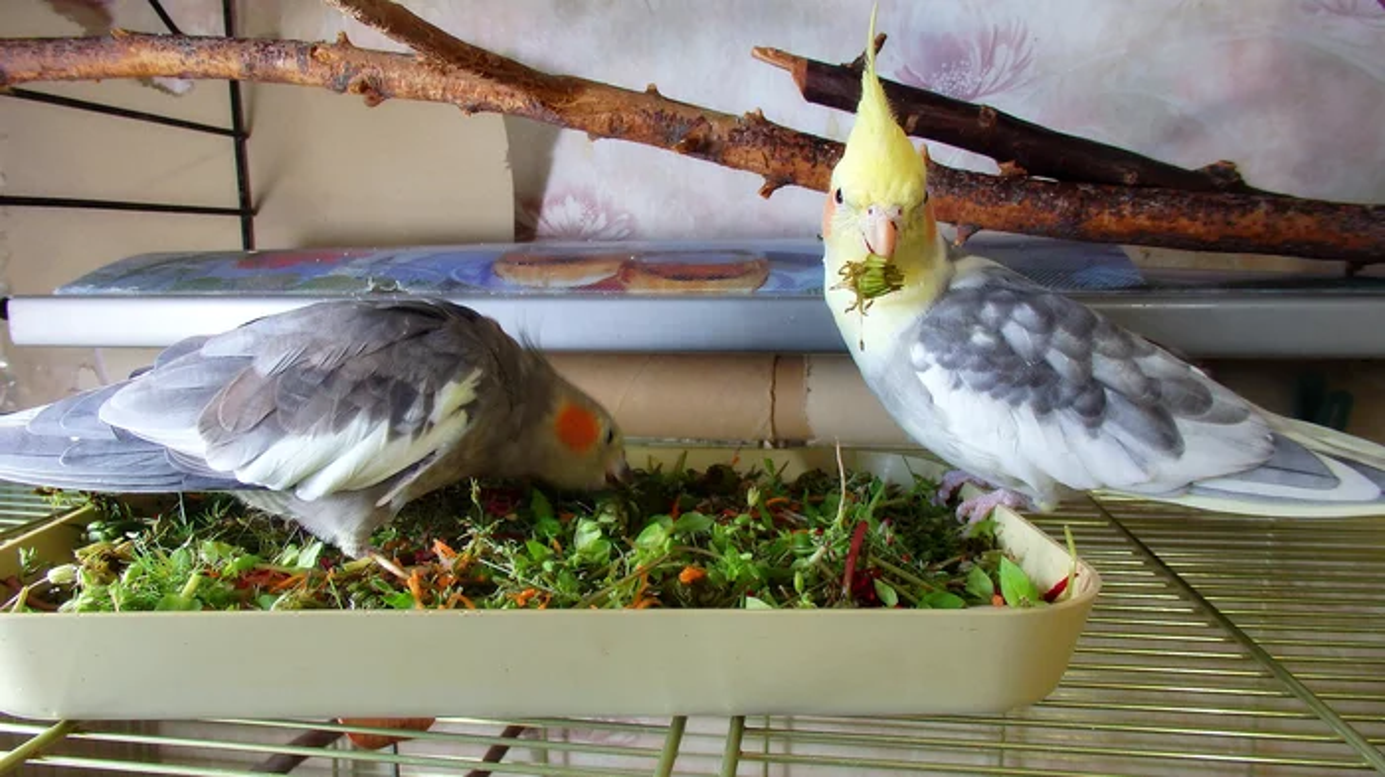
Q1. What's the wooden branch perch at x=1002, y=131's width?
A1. 1.7 cm.

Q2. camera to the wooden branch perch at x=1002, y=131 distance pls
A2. 37.6 cm.

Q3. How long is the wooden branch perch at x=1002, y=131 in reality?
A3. 20.0 cm.

